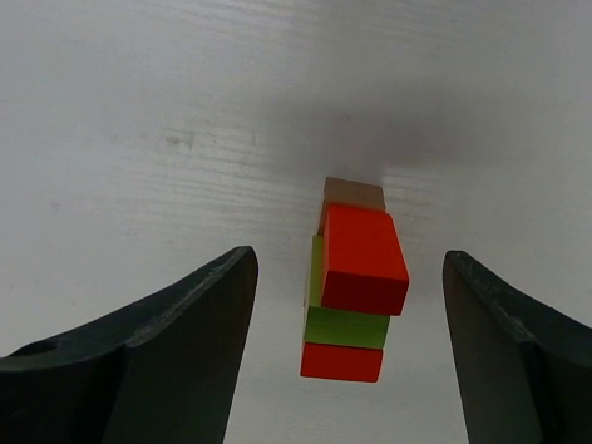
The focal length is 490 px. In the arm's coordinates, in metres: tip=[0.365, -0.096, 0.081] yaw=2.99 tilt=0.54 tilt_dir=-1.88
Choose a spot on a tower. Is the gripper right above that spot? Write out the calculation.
Tower: pixel (354, 291)
Where the gripper would land: (349, 259)
Error right in the image ≈ 0.001 m
Error up in the image ≈ -0.007 m
Image right, in the arm's axes = (cos(yaw), sin(yaw)) = (cos(2.99), sin(2.99)) = (-0.989, 0.151)
Image up, in the arm's axes = (-sin(yaw), cos(yaw)) = (-0.151, -0.989)
Move = error right × image right + error up × image up = 0.001 × (-0.989, 0.151) + (-0.007) × (-0.151, -0.989) = (0.000, 0.007) m
Target = tip + move = (0.365, -0.096) + (0.000, 0.007) = (0.365, -0.089) m
Length of the move = √(0.000² + 0.007²) = 0.007 m
Lined up (within 0.02 m)? 0.007 < 0.02, so yes
